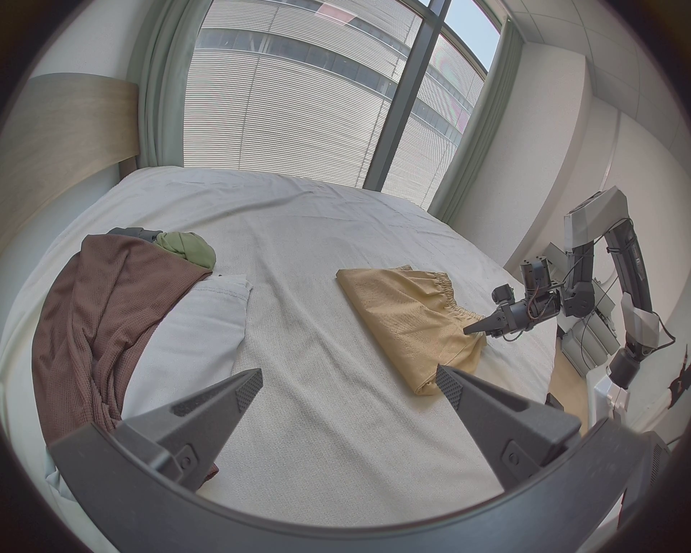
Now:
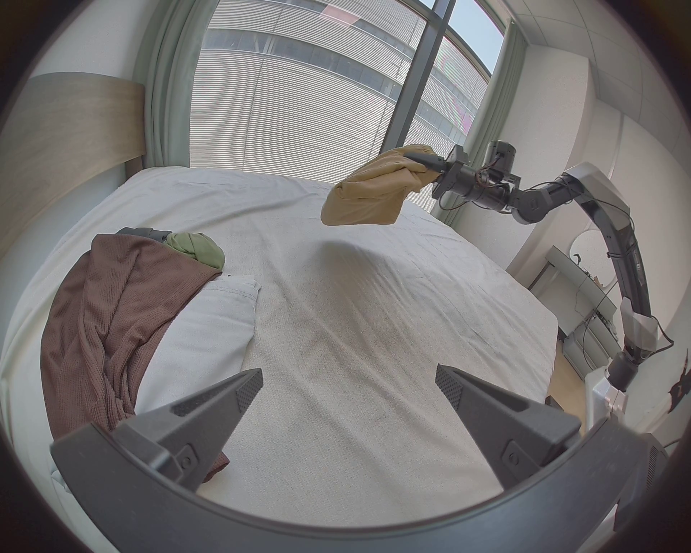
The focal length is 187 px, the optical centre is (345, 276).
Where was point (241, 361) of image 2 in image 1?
[231, 364]
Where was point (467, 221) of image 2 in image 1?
[464, 218]
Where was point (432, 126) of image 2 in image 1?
[428, 125]
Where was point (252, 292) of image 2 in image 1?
[243, 292]
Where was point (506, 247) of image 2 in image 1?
[503, 245]
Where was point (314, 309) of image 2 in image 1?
[308, 309]
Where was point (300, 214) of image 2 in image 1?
[295, 213]
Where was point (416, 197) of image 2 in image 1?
[412, 195]
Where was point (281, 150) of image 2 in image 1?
[276, 149]
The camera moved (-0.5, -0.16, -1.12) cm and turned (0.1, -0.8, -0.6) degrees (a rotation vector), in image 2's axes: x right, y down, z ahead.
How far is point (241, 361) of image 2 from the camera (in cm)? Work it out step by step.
In image 1: (231, 364)
Lens distortion: too large to triangulate
Depth ≈ 19.9 cm
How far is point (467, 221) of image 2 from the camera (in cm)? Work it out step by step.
In image 1: (464, 218)
Lens distortion: too large to triangulate
Depth ≈ 173.7 cm
